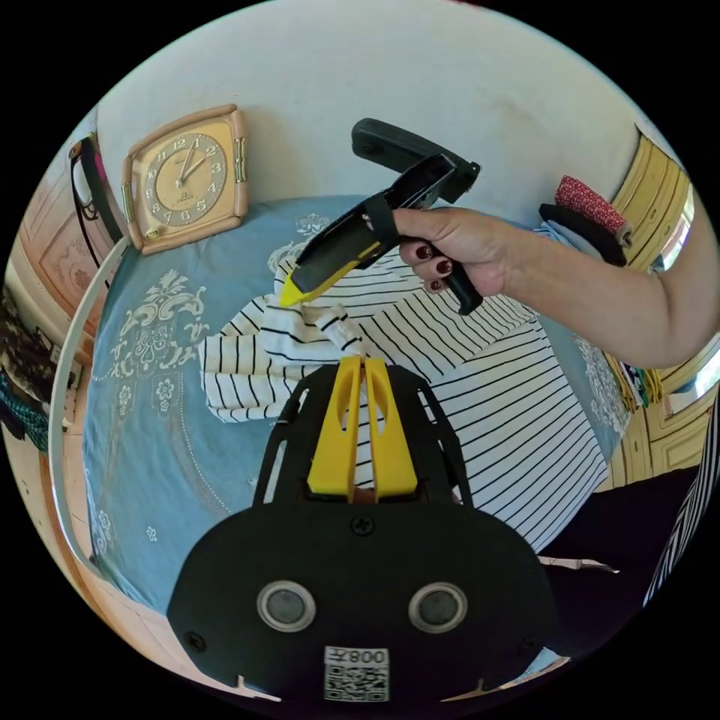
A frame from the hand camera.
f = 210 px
depth reading for pixel (251, 241) ... 0.424 meters
nearer the camera, pixel (208, 298) or pixel (285, 259) ... pixel (208, 298)
pixel (493, 454) camera distance ... 0.280 meters
pixel (493, 454)–pixel (285, 259) distance ... 0.545 meters
